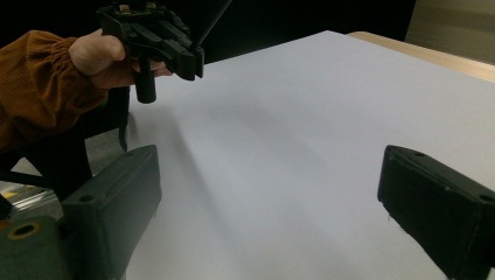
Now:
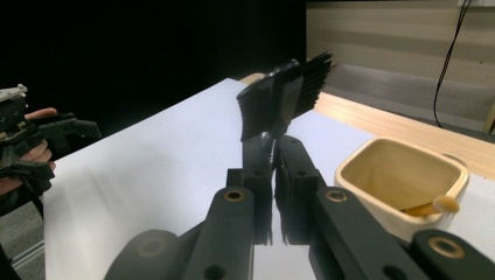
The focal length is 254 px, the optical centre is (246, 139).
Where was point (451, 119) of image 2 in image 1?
out of view
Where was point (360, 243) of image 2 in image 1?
on the gripper
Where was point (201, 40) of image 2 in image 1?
out of view
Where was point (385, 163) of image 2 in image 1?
out of view
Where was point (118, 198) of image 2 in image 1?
[204, 122]
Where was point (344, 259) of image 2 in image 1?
on the gripper
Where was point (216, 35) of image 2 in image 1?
out of view
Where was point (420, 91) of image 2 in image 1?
out of view
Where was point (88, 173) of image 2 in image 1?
[172, 95]
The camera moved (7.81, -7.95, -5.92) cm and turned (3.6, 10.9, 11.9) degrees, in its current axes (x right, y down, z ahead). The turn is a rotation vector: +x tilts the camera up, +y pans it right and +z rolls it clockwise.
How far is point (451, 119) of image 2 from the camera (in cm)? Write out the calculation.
Same point in image 1: out of view, so can't triangulate
Estimated depth ~ 135.1 cm
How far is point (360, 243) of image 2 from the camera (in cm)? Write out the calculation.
Same point in image 1: it moves with the camera, so can't triangulate
Estimated depth ~ 5.2 cm
